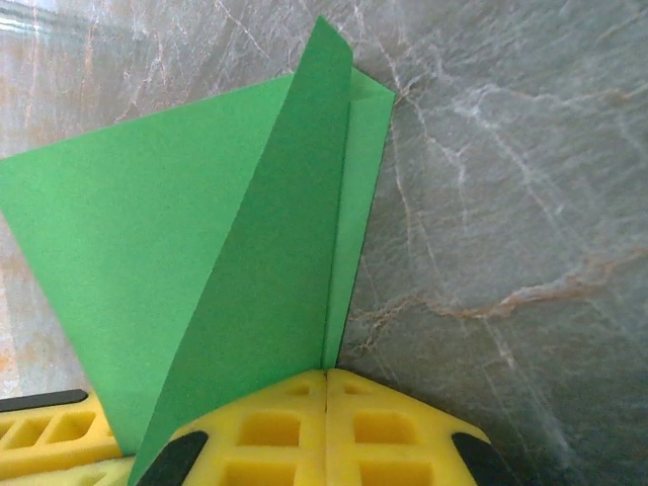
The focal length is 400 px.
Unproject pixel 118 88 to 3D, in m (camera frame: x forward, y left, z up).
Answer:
(0.160, 0.085, 0.062)

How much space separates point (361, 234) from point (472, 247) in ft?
0.072

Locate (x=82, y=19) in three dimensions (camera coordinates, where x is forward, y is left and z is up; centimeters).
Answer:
(18.1, 11.4, 10.2)

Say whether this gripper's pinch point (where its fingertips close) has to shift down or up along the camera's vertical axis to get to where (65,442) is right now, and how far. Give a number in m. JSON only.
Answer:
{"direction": "down", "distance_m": 0.018}

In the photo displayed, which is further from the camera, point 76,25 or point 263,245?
point 76,25

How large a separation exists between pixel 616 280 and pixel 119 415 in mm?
122

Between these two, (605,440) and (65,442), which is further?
(65,442)

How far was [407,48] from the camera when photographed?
6.6cm

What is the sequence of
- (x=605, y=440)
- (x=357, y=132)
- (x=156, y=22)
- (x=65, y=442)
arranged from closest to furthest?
(x=605, y=440), (x=357, y=132), (x=65, y=442), (x=156, y=22)

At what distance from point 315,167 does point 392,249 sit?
0.021 metres

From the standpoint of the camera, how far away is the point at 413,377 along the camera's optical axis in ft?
0.243

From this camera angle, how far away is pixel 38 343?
40.9 cm

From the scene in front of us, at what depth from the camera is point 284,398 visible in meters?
0.076

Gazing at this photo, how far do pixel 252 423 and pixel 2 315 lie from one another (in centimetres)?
70.8

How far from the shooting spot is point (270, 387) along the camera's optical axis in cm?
8.0

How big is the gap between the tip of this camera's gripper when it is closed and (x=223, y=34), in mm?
94

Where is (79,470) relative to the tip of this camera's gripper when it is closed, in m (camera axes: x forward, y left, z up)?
(0.001, 0.060, -0.020)

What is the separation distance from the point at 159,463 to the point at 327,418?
27mm

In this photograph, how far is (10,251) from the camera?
1.570 feet

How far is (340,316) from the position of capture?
83 millimetres

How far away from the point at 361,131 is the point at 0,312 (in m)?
0.728

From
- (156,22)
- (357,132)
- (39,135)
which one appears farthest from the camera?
(39,135)

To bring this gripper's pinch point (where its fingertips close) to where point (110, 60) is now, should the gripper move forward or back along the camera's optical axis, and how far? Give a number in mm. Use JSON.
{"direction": "forward", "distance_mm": 69}

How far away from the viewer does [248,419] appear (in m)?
0.070

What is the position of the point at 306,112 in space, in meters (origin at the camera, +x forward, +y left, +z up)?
(0.068, 0.004, 0.022)

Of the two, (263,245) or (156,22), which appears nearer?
(263,245)

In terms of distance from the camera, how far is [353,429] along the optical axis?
0.066 metres
